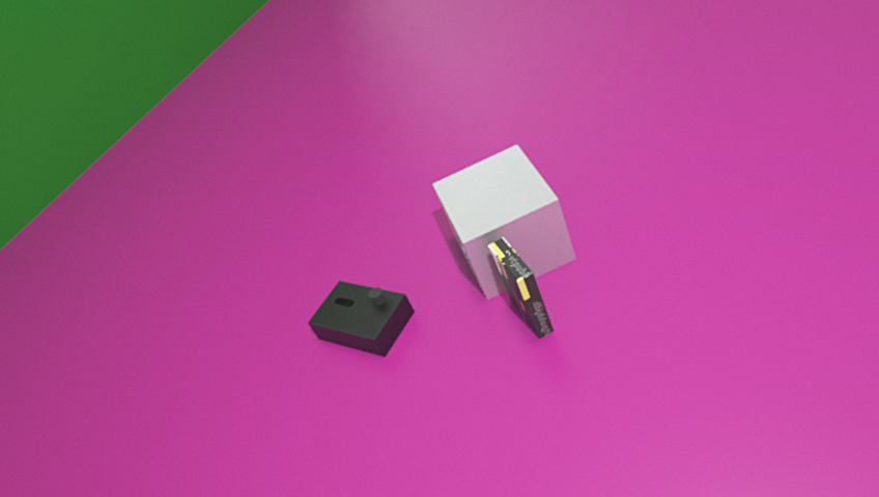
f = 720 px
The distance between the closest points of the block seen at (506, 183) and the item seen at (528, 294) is 1.2 centimetres.
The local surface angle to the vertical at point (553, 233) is 0 degrees.
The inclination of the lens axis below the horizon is 39 degrees.
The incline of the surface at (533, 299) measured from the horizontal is 90 degrees.
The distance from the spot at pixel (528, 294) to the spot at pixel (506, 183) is 10.3 centimetres.
